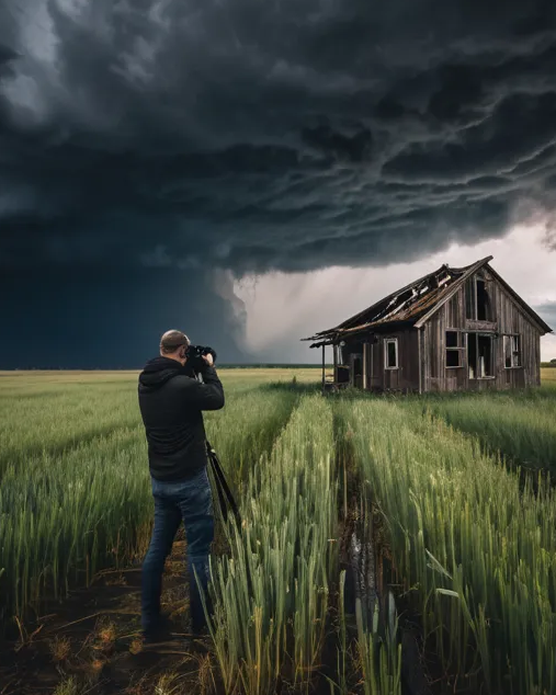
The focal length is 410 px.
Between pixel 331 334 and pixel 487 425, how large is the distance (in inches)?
587

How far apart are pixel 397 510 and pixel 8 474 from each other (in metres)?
4.87

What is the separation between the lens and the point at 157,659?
285 cm

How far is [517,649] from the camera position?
2.23m

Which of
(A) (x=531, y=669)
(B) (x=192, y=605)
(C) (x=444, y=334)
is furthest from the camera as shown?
(C) (x=444, y=334)

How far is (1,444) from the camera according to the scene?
27.3ft

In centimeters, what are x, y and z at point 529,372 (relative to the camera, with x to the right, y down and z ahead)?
(1372, 134, 2276)

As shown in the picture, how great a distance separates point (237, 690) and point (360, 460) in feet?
17.5

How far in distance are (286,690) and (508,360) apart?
2311 centimetres

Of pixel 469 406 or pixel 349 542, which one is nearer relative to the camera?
pixel 349 542

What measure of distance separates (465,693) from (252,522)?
189 centimetres

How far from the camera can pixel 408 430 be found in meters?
8.51

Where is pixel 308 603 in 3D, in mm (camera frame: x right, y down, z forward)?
(186, 1541, 2613)

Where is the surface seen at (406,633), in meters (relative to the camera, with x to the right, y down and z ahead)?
(0.89, 1.97, 3.02)

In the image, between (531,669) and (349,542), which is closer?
(531,669)

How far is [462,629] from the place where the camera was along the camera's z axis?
2.88m

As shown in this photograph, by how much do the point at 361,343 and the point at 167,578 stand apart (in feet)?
70.6

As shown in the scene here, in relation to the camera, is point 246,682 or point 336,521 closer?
point 246,682

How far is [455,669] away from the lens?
269 centimetres

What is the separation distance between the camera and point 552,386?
24306 millimetres

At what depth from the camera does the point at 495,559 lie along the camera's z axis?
9.55 ft

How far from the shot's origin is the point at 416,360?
1913cm

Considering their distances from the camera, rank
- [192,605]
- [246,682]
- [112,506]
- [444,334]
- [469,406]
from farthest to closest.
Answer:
[444,334]
[469,406]
[112,506]
[192,605]
[246,682]
